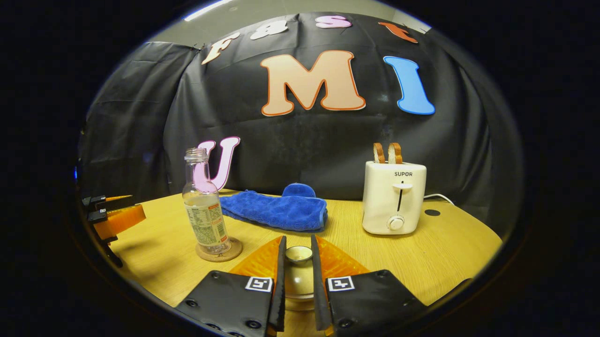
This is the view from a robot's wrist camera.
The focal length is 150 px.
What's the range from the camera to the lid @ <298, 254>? 11.1 cm
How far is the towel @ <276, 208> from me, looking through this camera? 37.7 cm
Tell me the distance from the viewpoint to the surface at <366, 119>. 45.9 cm
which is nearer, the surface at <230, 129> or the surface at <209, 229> the surface at <209, 229>
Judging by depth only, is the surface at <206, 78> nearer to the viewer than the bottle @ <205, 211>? no
